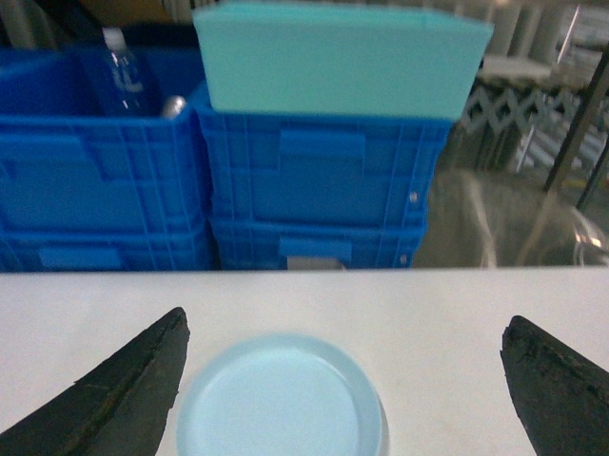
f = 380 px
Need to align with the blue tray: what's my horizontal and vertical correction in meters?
0.041 left, 0.256 down
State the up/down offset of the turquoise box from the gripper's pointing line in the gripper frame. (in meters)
0.032 up
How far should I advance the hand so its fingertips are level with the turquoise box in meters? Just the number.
0.373
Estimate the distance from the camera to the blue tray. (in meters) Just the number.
0.375
